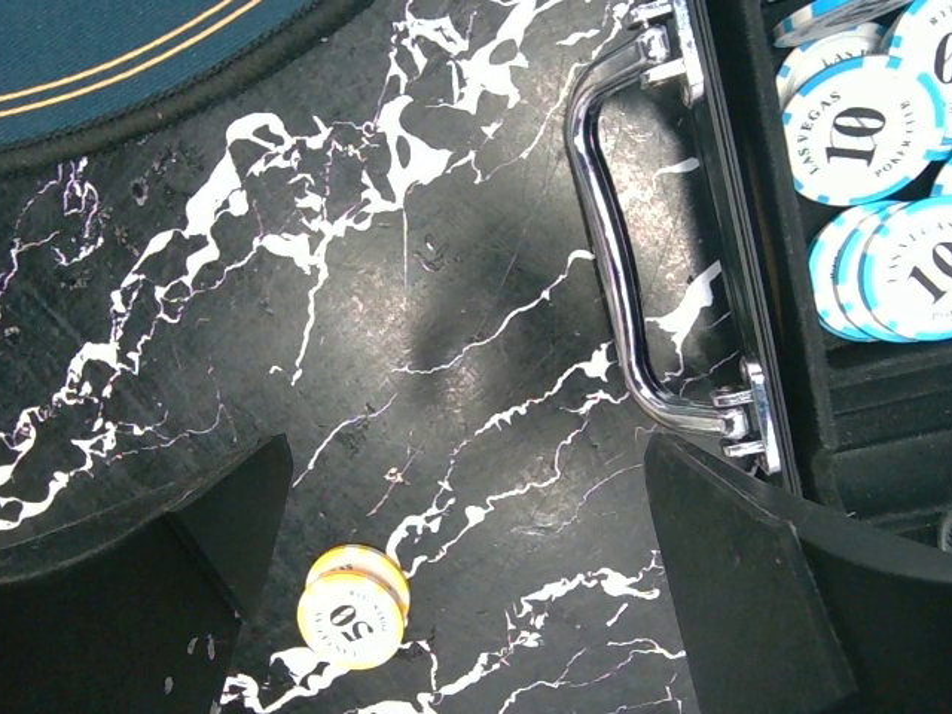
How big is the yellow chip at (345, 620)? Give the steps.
Real span ≈ 4.0 cm
Edges: (298, 620), (403, 620)
Span in the image = 403 − 298 = 105 px
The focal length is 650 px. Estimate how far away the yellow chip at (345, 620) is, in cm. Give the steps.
Depth = focal length × real span / span in the image = 650 × 4.0 / 105 = 24.8 cm
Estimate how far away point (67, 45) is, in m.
0.208
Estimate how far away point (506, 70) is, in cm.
19.8
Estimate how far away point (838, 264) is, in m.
0.184
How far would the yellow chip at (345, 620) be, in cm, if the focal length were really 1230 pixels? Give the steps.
Depth = focal length × real span / span in the image = 1230 × 4.0 / 105 = 46.9 cm
